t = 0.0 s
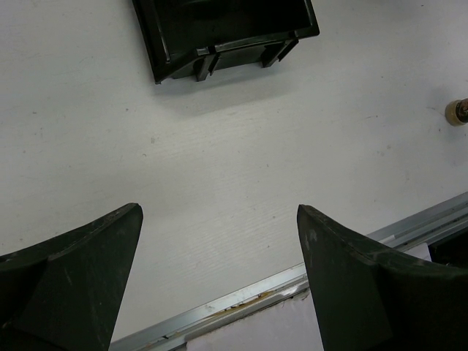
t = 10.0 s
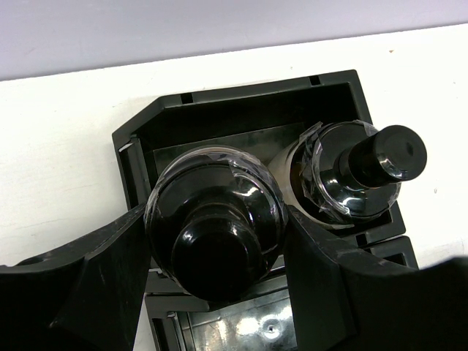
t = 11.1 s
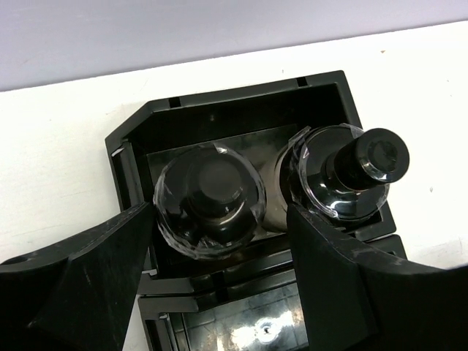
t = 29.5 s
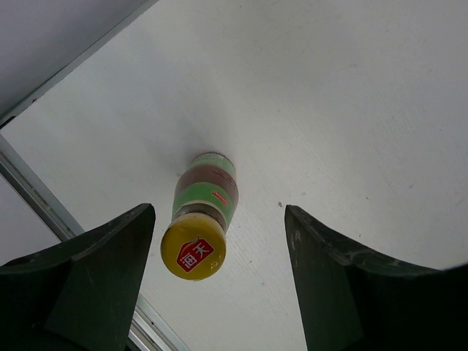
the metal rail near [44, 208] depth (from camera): 334 mm
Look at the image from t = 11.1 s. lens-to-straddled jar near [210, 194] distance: 130 mm
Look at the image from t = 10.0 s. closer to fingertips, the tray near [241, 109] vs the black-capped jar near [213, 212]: the black-capped jar
